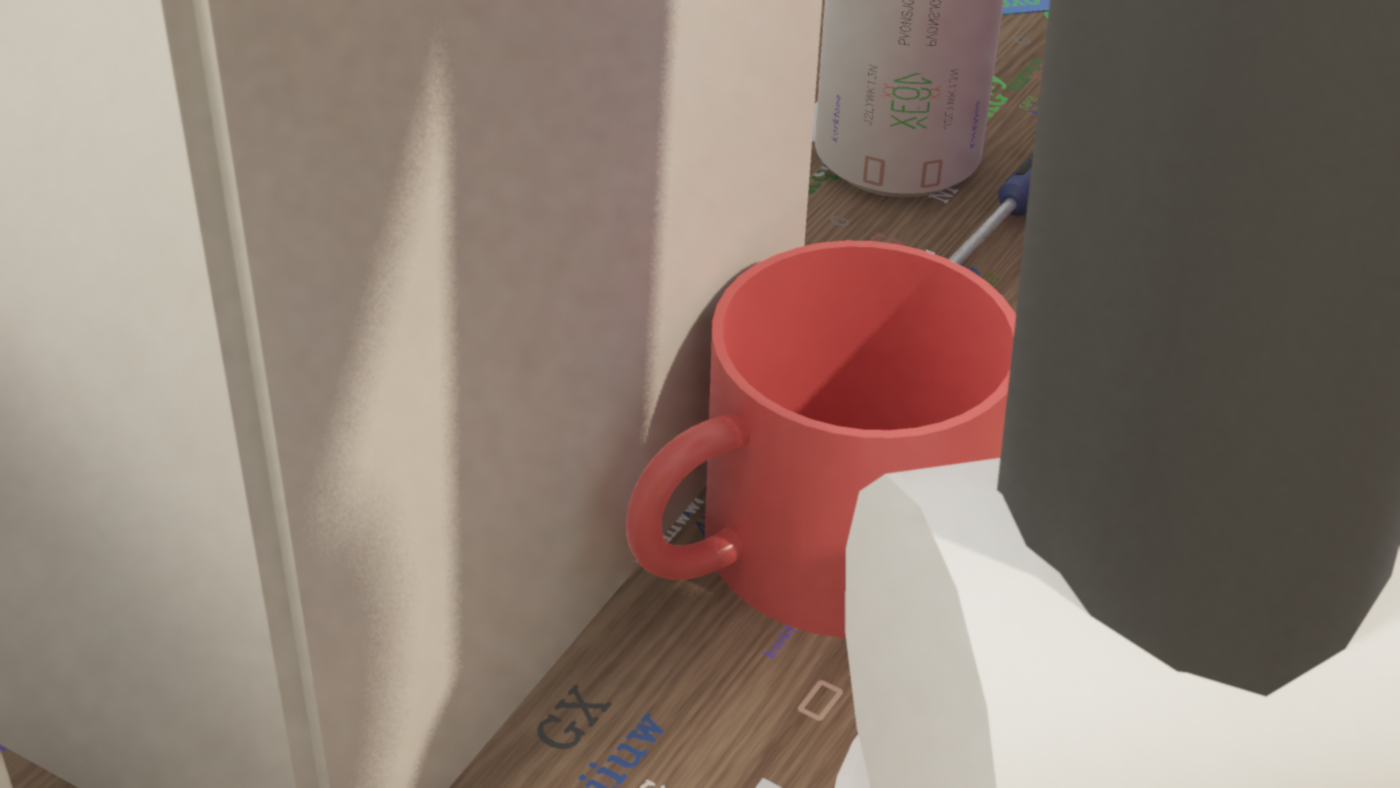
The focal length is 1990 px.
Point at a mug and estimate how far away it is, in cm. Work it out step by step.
Pixel: (835, 368)
Edge pixels: (755, 608), (918, 249)
Size in the image = √((918 − 755)² + (608 − 249)²) = 394 px
Actual size ≈ 11.8 cm
Depth = focal length × actual size ÷ size in the image = 1990 × 11.8 ÷ 394 = 59.6 cm
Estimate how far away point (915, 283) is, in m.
0.602
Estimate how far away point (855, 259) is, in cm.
60.1
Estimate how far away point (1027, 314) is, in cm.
38.9
